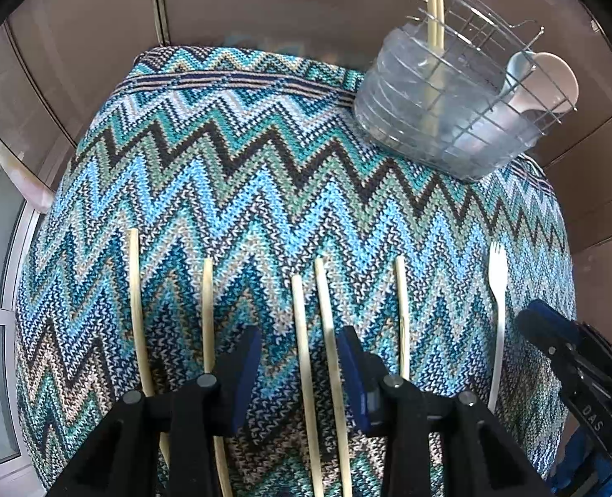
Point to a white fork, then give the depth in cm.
(498, 309), 16 centimeters
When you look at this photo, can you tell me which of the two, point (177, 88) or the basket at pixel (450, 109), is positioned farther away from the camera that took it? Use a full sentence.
Ranking point (177, 88) and the basket at pixel (450, 109) by depth, the farther comes out as point (177, 88).
